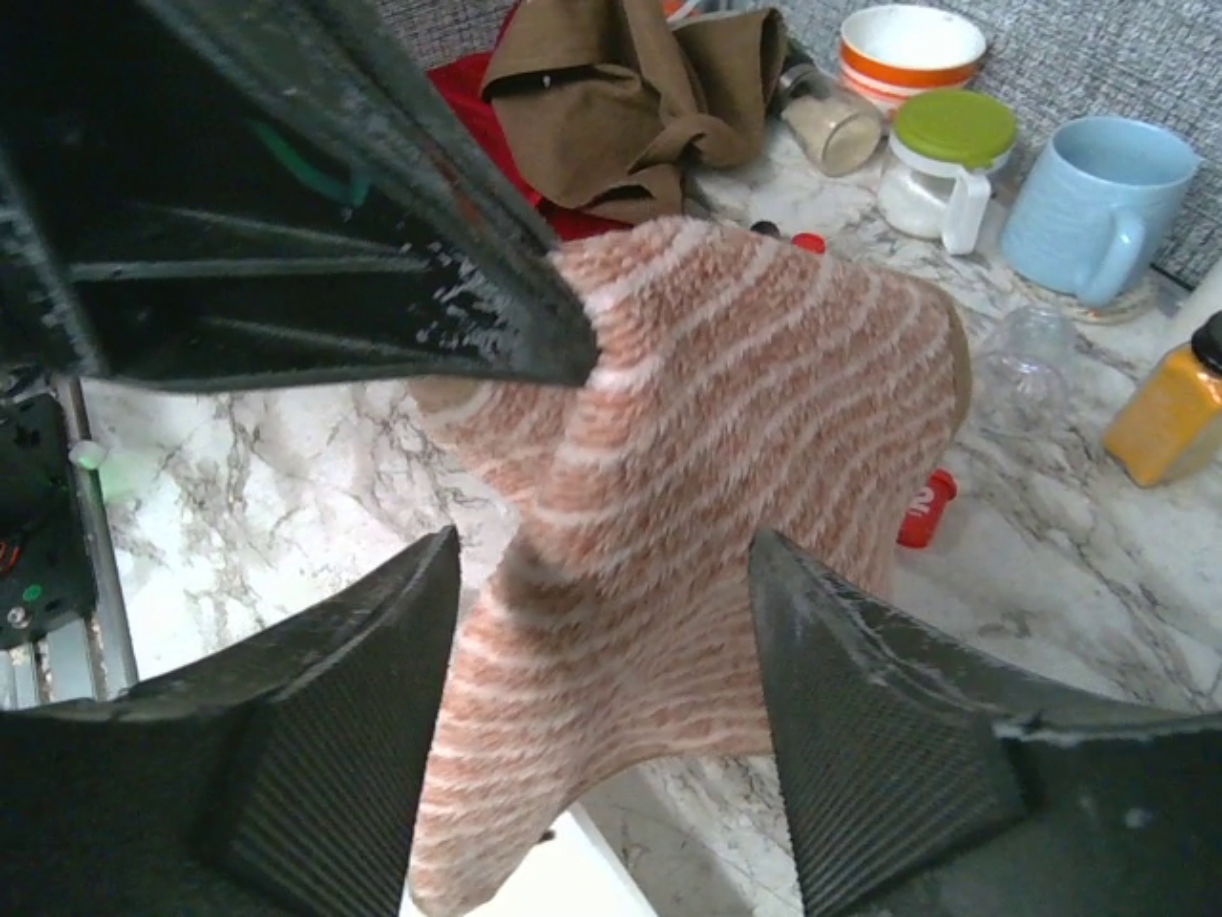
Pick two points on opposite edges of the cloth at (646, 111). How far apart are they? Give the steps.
Actual size ≈ 24.4 cm
Opposite edges: (488, 99), (764, 121)
Size in the image = √((764 - 488)² + (121 - 99)²) = 277 px
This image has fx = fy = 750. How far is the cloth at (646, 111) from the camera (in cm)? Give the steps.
Distance = focal length × actual size / size in the image = 750 × 24.4 / 277 = 66.1 cm
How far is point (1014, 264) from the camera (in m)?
0.546
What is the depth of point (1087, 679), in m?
0.386
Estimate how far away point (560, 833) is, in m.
0.356
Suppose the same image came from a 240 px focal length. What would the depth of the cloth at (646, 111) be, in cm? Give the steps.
Distance = focal length × actual size / size in the image = 240 × 24.4 / 277 = 21.1 cm
